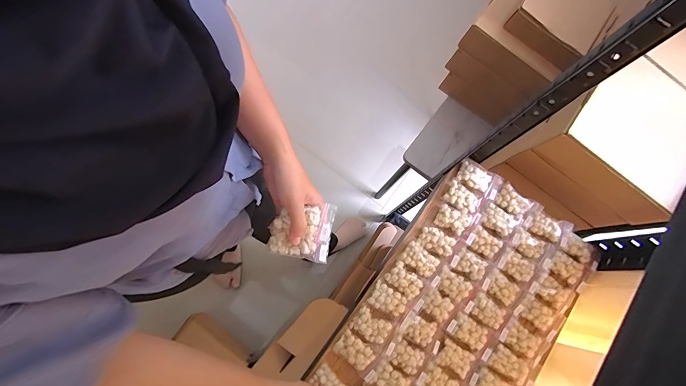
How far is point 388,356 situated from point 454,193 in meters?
0.28

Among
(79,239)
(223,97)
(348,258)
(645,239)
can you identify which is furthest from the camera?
(348,258)

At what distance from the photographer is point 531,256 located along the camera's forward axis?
1.931 ft

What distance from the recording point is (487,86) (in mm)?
791

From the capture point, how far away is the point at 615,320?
57.7 centimetres

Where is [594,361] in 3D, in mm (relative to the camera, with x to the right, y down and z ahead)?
(381, 256, 524)

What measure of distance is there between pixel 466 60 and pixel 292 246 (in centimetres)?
63.4

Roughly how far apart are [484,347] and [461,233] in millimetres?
181

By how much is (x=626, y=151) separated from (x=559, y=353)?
0.36 m

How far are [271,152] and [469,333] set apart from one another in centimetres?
42.0

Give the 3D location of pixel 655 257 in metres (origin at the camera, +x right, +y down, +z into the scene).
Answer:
(0.466, 0.097, 0.515)

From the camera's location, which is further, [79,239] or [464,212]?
[464,212]

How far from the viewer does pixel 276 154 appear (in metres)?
0.39

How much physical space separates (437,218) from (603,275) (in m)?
0.30

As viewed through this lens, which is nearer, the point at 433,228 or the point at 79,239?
the point at 79,239

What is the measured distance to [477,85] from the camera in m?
0.81

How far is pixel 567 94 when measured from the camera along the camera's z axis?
39.6 cm

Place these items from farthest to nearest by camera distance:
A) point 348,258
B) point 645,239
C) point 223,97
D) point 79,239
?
point 348,258
point 645,239
point 223,97
point 79,239

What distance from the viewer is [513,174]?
2.239 feet

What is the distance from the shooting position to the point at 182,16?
0.20 metres

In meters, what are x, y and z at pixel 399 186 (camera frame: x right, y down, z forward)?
(0.214, -0.024, 1.315)

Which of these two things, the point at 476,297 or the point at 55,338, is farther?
the point at 476,297

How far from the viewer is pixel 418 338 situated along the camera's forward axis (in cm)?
53.5
